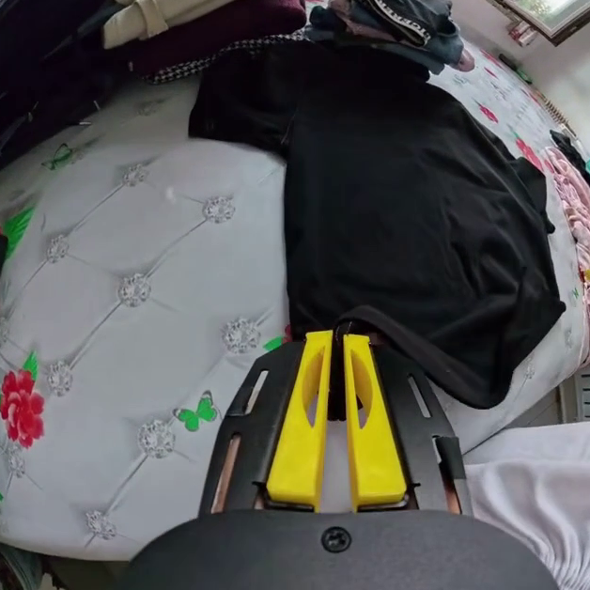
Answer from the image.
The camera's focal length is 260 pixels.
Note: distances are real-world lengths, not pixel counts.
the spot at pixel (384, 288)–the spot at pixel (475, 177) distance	0.290 meters.
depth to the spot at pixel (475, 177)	0.349 meters.
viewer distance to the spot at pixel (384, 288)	0.265 meters.
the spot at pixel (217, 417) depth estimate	0.202 meters.
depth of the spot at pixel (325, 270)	0.259 meters.
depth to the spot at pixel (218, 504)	0.054 meters.
